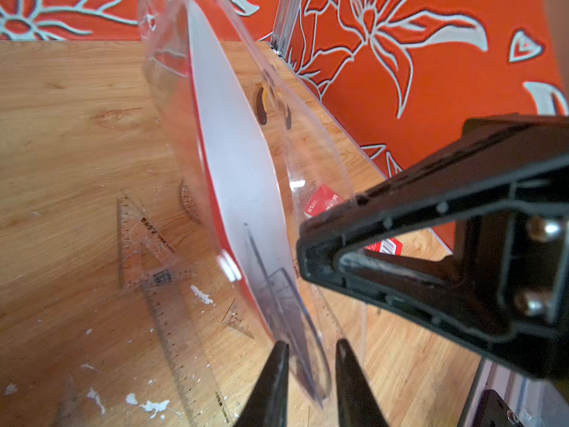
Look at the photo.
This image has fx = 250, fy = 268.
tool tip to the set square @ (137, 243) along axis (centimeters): 15.8
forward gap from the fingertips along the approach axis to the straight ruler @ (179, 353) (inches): 3.4
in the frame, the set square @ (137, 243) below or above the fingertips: above
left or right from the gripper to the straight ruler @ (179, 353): left
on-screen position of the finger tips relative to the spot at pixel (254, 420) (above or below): above
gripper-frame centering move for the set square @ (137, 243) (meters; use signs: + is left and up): (+0.185, -0.058)
